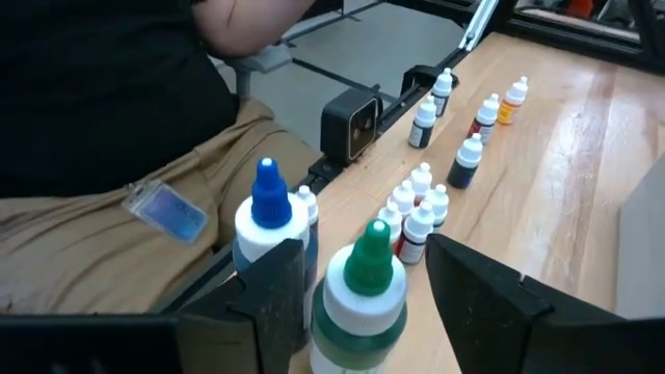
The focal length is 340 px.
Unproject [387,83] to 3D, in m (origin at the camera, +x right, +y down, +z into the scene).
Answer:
(0.324, -0.642, 2.068)

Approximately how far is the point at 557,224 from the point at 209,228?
1.549ft

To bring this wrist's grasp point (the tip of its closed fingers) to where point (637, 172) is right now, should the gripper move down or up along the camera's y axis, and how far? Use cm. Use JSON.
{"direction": "up", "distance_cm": 3.3}

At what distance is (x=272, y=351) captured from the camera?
71 millimetres

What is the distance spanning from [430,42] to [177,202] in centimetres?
255.0

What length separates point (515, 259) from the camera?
232 mm

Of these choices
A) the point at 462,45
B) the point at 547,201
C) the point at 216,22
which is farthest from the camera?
the point at 216,22

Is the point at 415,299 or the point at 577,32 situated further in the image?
the point at 577,32

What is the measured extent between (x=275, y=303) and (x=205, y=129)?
54.5 cm

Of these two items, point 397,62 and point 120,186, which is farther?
point 397,62

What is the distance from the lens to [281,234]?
11.9cm

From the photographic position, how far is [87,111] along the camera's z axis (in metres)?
0.441

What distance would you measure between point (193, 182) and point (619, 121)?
1.895ft

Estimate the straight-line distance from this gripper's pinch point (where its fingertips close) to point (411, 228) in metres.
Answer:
0.103

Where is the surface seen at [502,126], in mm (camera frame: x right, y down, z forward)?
(175, -65, 350)

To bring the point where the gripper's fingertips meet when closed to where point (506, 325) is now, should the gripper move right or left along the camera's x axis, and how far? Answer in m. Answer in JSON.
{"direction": "right", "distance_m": 0.023}

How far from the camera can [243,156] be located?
1.939 feet

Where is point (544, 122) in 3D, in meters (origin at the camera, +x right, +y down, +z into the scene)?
(0.228, -0.072, 0.362)

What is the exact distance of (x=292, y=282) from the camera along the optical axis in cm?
8.5

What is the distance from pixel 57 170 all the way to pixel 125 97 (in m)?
0.132

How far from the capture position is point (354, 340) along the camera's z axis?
111mm

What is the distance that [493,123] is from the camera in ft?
1.010

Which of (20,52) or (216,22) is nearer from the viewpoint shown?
(20,52)

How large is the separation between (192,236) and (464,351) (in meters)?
0.513

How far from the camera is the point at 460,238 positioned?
0.796ft

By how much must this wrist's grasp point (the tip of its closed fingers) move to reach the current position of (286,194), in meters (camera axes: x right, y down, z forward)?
(-0.027, -0.016, 0.007)

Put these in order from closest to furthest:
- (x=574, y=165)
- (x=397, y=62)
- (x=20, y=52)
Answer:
(x=574, y=165) < (x=20, y=52) < (x=397, y=62)
